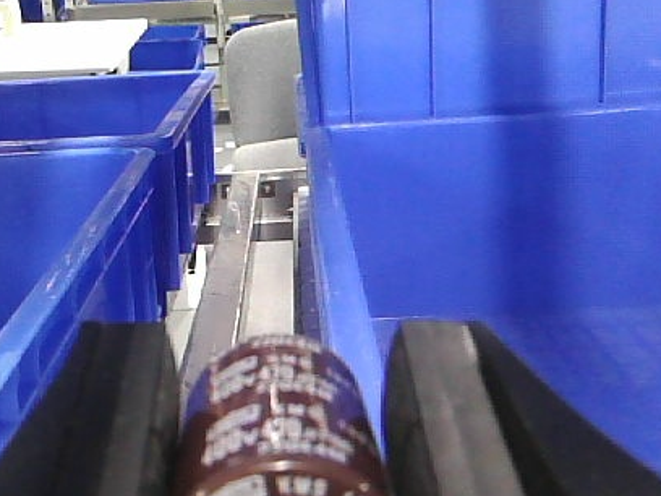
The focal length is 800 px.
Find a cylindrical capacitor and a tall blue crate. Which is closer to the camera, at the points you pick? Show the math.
Cylindrical capacitor: at (277, 449), depth ≈ 9.5 cm
Tall blue crate: at (507, 10), depth ≈ 60.8 cm
Depths: 9.5 < 60.8
Closer: cylindrical capacitor
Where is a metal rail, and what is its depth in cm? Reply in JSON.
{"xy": [248, 247], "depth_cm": 87.5}
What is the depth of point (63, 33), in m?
2.085
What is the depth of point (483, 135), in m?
0.601
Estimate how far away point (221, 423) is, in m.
0.101
